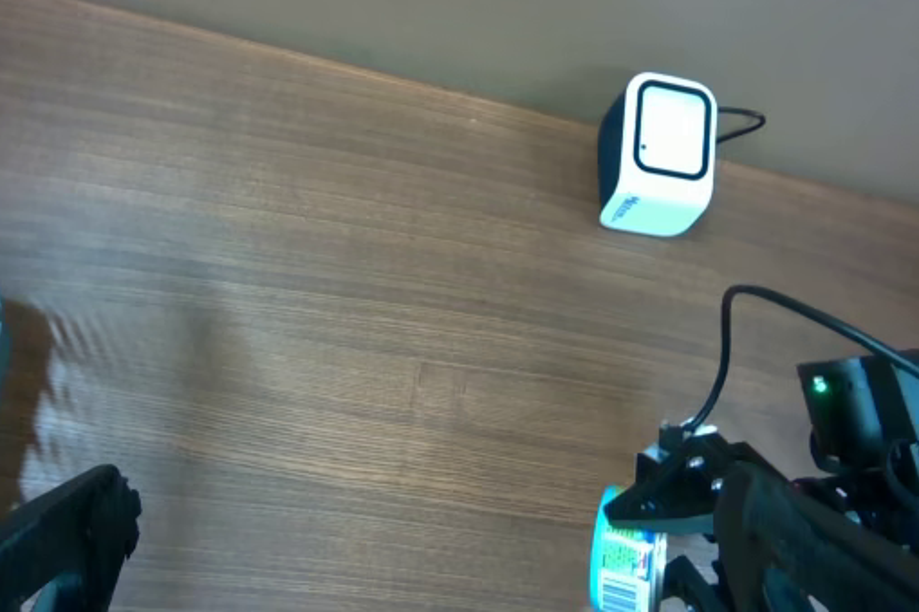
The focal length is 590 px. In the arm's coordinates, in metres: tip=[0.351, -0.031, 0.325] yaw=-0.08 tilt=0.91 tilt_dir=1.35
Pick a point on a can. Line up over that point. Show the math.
Can: pixel (623, 549)
Spot straight below the gripper: (329, 544)
Error right in the picture ≈ 0.156 m
Error up in the picture ≈ -0.003 m
Picture right, in the arm's axes = (cos(yaw), sin(yaw)) = (cos(-0.08), sin(-0.08)) = (0.997, -0.080)
Picture up, in the arm's axes = (-sin(yaw), cos(yaw)) = (0.080, 0.997)
Move = error right × picture right + error up × picture up = 0.156 × (0.997, -0.080) + (-0.003) × (0.080, 0.997) = (0.155, -0.015) m
Goal = tip + move = (0.351, -0.031) + (0.155, -0.015) = (0.506, -0.046) m
Distance to move = √(0.155² + (-0.015)²) = 0.156 m
Lined up to begin with (within 0.02 m)? 0.156 ≥ 0.02, so no
